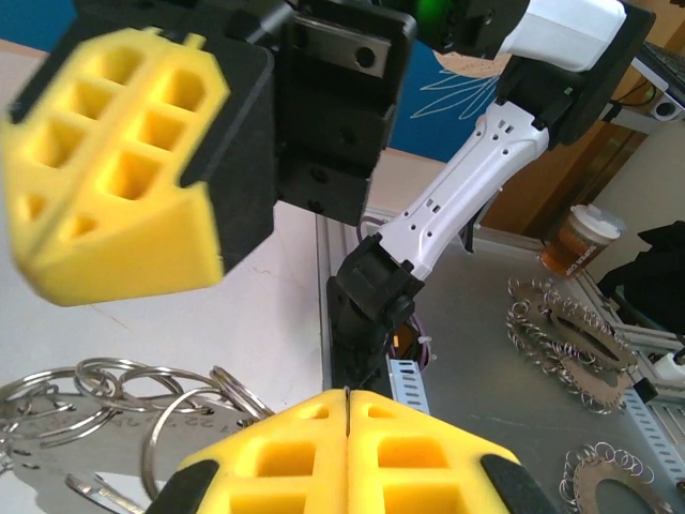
Measured from the camera, the cup at x=578, y=238 is 0.780 m away.
Point x=162, y=139 has a depth from the camera of 0.094 m.
The camera's distance to point x=368, y=218 comes out to 0.759 m.
Between point x=431, y=254 and point x=596, y=135, the one that comes first in depth is point x=431, y=254.
In this image, the depth of point x=584, y=180 is roughly 1.017 m.
Point x=566, y=109 appears at a camera distance of 0.388 m.
